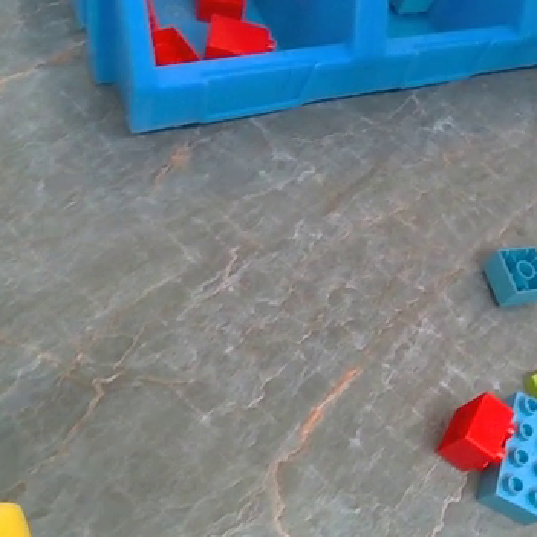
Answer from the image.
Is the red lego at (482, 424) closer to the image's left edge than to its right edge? no
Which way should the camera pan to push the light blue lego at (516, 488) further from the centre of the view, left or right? left
